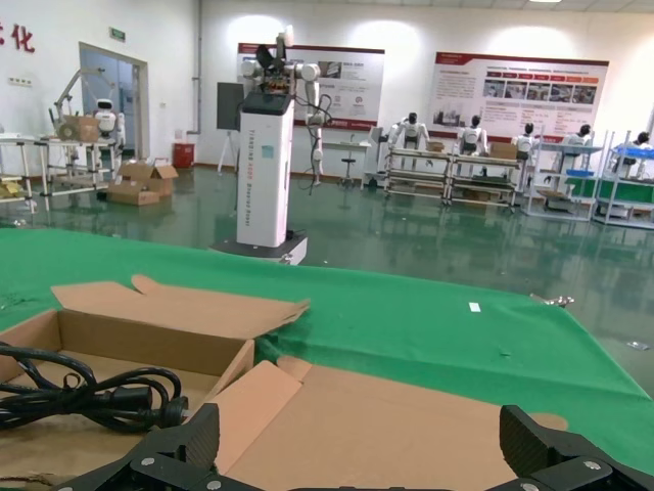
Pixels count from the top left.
[INFO] camera range gap pixel column 597, row 17 over pixel column 271, row 198: 3.0 meters
[INFO] additional distance pixel column 619, row 136 beyond pixel column 375, row 343: 5.2 meters
[INFO] pixel column 545, row 64 range from camera: 5.8 meters
[INFO] pixel column 83, row 146 z distance from camera: 4.8 meters
[INFO] camera depth of pixel column 29, row 147: 4.4 meters
